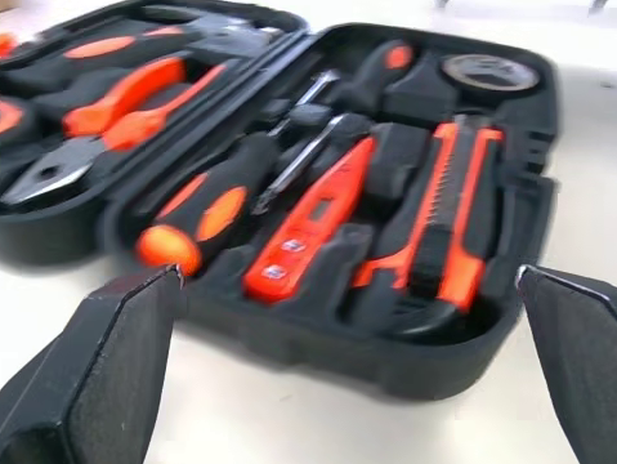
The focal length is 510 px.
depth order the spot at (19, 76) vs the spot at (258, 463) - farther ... The spot at (19, 76).
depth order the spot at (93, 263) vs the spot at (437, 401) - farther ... The spot at (93, 263).
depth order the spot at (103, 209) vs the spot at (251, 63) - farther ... The spot at (251, 63).
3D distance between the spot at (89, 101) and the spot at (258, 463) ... 19.8 cm.
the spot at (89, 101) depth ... 25.3 cm.
